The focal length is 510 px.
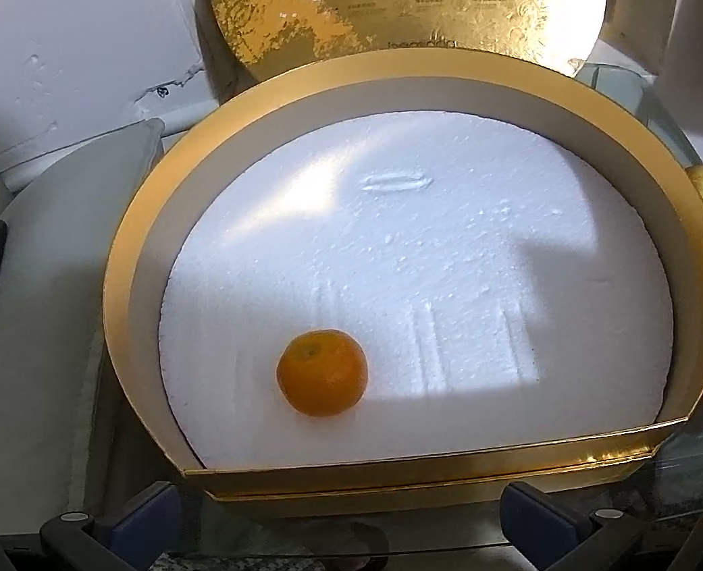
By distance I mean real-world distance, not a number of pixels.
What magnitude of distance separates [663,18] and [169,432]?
652mm

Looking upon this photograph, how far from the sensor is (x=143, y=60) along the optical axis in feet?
1.60

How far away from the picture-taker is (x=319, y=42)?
0.42 metres

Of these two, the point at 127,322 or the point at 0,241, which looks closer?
the point at 127,322

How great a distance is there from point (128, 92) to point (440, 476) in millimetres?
537

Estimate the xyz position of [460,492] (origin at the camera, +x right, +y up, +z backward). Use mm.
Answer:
(54, -99, -224)

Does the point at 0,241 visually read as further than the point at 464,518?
Yes

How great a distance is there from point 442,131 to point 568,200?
0.400 ft

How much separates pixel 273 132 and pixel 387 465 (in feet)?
1.01

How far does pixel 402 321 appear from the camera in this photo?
310mm

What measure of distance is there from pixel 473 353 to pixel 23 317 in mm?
360

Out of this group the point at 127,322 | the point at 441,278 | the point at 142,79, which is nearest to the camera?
the point at 127,322

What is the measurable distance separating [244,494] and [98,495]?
0.16m

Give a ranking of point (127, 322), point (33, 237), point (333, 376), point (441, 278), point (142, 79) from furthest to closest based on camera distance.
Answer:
1. point (142, 79)
2. point (33, 237)
3. point (441, 278)
4. point (127, 322)
5. point (333, 376)

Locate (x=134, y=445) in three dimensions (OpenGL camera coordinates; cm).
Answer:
(-16.7, -11.7, -34.4)

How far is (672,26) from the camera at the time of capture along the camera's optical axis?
441mm

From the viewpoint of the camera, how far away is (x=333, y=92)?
40.6 centimetres

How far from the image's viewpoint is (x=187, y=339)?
1.075ft

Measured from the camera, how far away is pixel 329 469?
197mm

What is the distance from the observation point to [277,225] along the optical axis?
37.3 centimetres

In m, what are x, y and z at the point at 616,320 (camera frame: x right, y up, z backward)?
(0.169, -0.017, -0.288)

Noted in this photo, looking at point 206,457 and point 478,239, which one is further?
point 478,239

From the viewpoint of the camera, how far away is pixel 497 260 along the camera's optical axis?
32.7 cm
